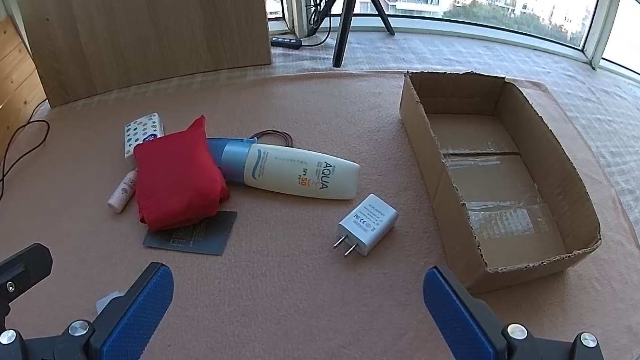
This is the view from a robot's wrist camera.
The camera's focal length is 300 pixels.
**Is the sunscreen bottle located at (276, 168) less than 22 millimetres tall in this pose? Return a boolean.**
false

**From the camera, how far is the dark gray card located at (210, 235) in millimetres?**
287

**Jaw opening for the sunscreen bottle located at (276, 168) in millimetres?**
46

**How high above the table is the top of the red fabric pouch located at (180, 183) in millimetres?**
51

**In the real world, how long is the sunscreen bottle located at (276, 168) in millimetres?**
150

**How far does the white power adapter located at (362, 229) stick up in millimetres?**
22

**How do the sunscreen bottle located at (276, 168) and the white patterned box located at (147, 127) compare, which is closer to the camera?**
sunscreen bottle

